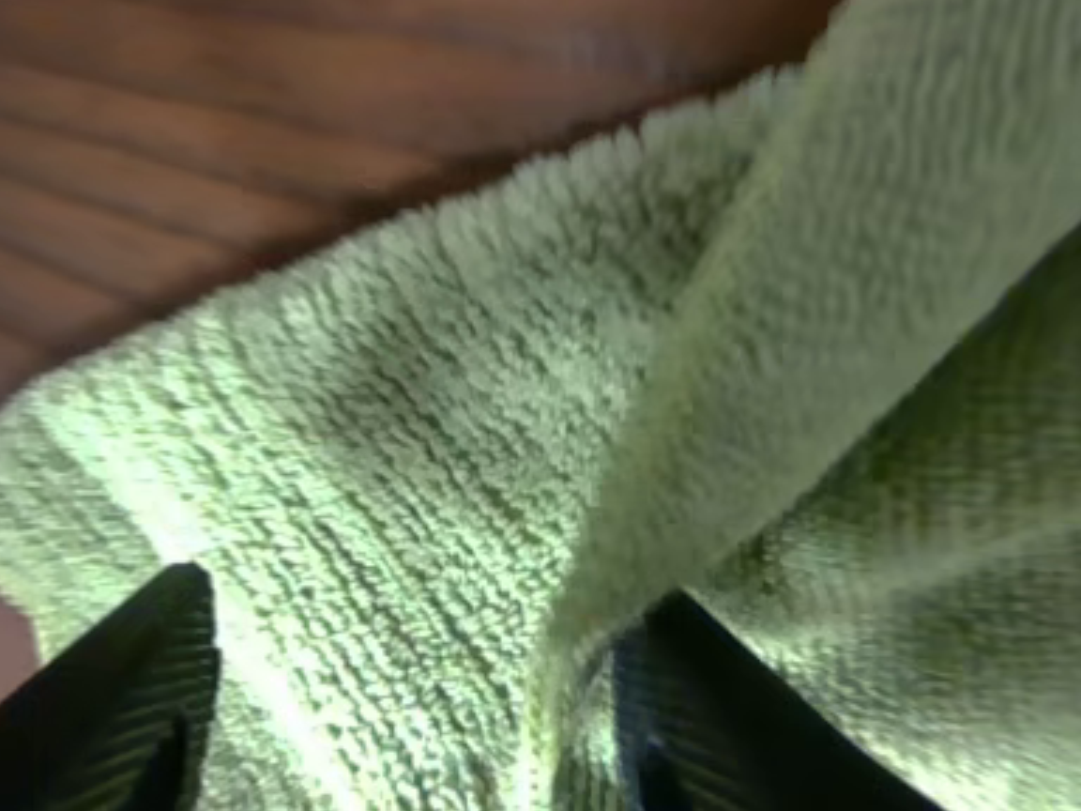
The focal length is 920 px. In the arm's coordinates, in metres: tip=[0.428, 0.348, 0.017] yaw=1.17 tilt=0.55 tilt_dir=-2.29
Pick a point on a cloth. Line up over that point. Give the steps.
Cloth: pixel (851, 356)
Where the gripper would land: (498, 552)
Gap right in the image ≈ 0.037 m
Gap up in the image ≈ 0.033 m
Image right, in the arm's axes = (cos(yaw), sin(yaw)) = (cos(1.17), sin(1.17)) = (0.390, 0.921)
Image up, in the arm's axes = (-sin(yaw), cos(yaw)) = (-0.921, 0.390)
Move = gap right × image right + gap up × image up = 0.037 × (0.390, 0.921) + 0.033 × (-0.921, 0.390) = (-0.016, 0.047) m
Target = tip + move = (0.428, 0.348) + (-0.016, 0.047) = (0.412, 0.395) m
Distance to move = √((-0.016)² + 0.047²) = 0.050 m
Lined up to begin with (within 0.02 m)? 0.050 ≥ 0.02, so no
